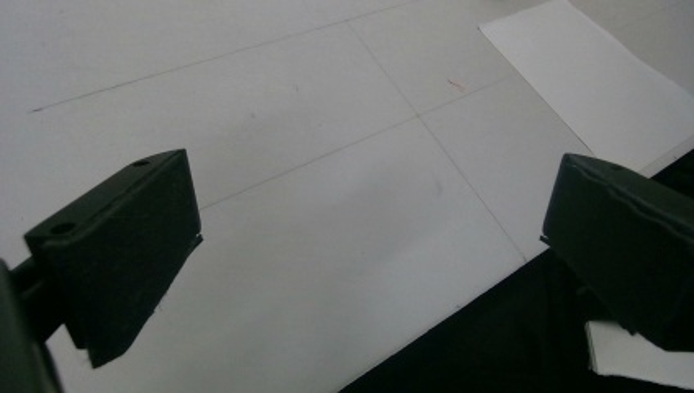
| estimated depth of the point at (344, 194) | 0.20 m |
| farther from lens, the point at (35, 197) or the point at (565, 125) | the point at (565, 125) |
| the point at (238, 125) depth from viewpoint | 0.20 m |
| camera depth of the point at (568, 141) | 0.24 m |
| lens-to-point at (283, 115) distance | 0.21 m |
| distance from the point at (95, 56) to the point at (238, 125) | 0.10 m |
